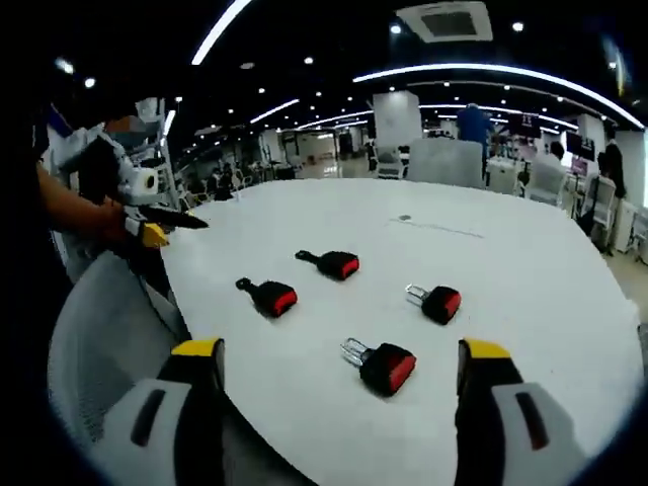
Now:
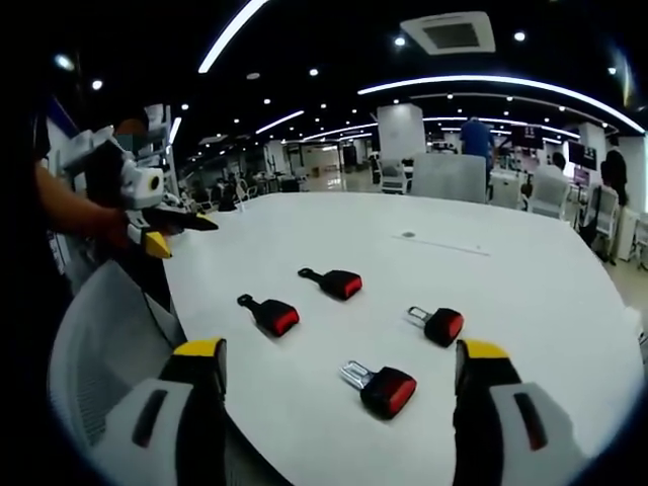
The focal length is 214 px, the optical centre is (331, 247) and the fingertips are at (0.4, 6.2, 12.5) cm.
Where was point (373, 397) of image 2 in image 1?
[372, 375]
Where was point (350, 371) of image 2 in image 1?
[349, 348]
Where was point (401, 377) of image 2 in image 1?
[400, 353]
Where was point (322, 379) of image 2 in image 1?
[321, 357]
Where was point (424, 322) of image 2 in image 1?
[422, 300]
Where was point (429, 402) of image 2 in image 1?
[429, 378]
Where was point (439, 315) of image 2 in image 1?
[437, 293]
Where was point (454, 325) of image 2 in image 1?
[451, 303]
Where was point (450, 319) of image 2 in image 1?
[447, 297]
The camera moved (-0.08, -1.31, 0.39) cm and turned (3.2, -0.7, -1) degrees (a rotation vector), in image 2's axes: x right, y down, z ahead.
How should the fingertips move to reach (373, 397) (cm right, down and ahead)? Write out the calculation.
In image 1: (372, 375)
Lens distortion: too large to triangulate
Depth by eye: about 17.4 cm
Right of the camera: about 4.2 cm
Down from the camera: about 15.2 cm
Offset = (right, down, depth) - fingertips = (4.2, 15.2, 17.4) - (0.4, 6.2, 12.5) = (3.8, 9.0, 4.9) cm
Between the fingers? no
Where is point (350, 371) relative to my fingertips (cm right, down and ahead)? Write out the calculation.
In image 1: (349, 348)
Lens distortion: too large to triangulate
Depth by eye: about 23.2 cm
Right of the camera: about 2.3 cm
Down from the camera: about 15.2 cm
Offset = (right, down, depth) - fingertips = (2.3, 15.2, 23.2) - (0.4, 6.2, 12.5) = (1.9, 9.0, 10.7) cm
Between the fingers? no
